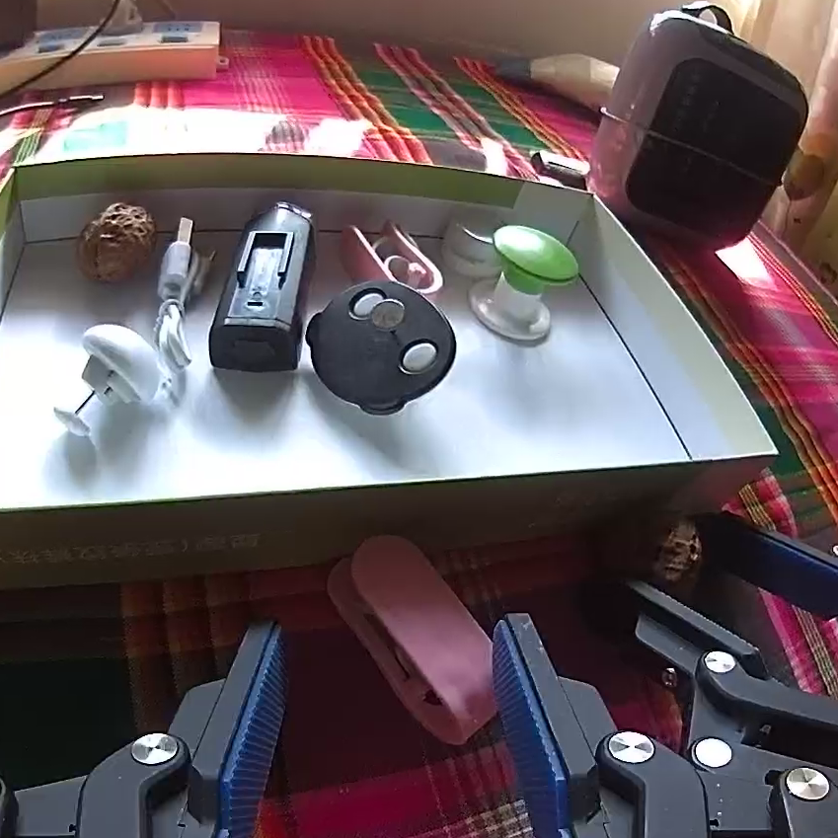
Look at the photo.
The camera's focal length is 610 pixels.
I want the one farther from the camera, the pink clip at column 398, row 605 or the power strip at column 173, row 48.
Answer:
The power strip.
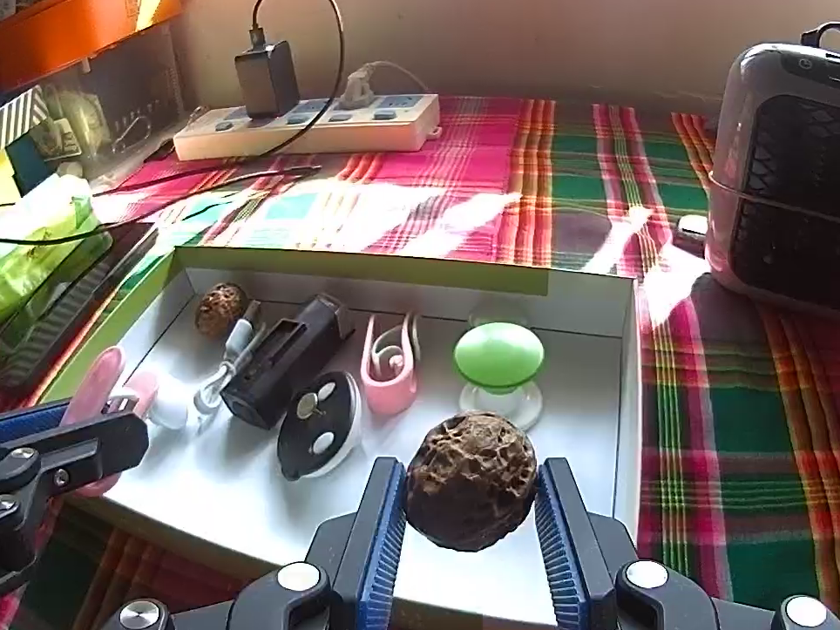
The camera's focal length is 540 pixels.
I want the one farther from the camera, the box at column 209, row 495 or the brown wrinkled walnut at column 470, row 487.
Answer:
The box.
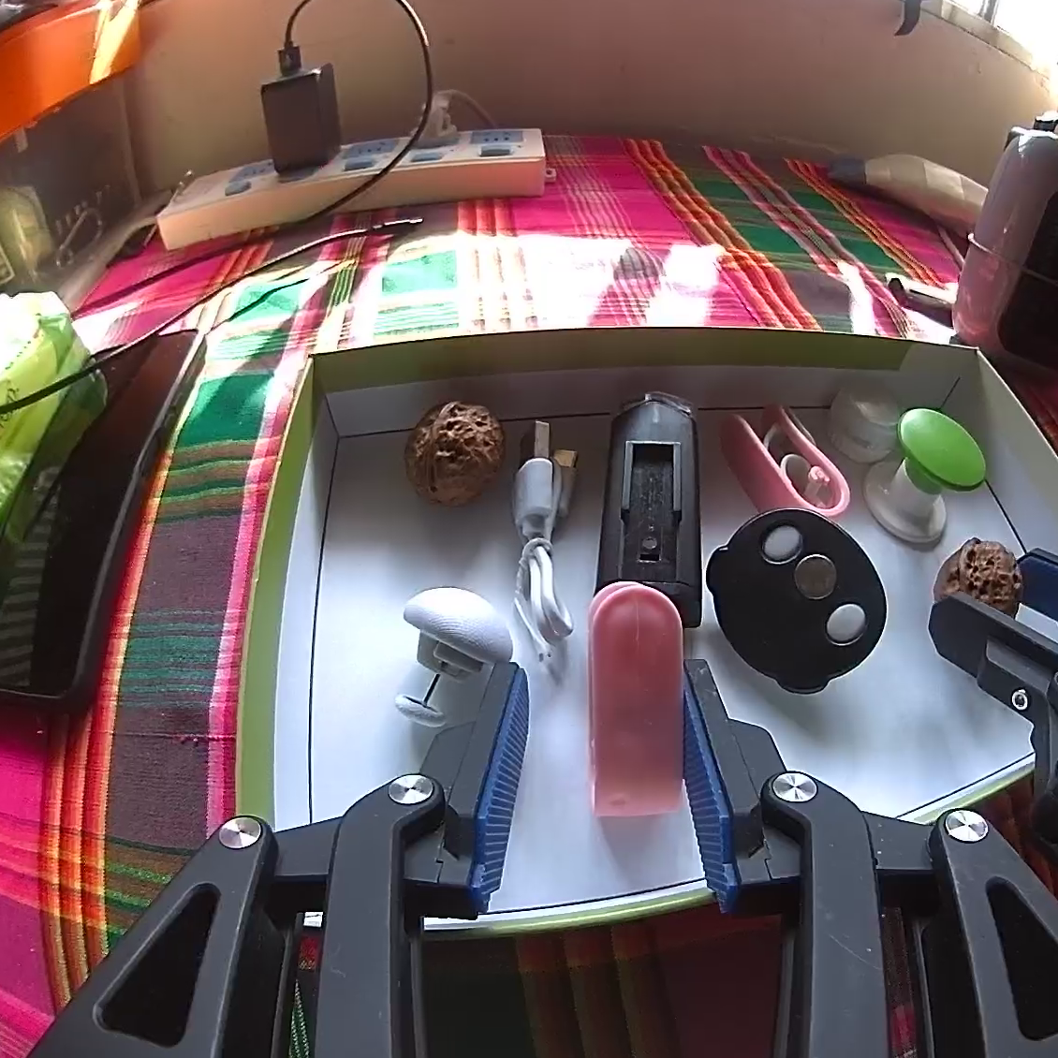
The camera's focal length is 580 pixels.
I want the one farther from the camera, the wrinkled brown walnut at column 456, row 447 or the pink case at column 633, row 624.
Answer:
The wrinkled brown walnut.
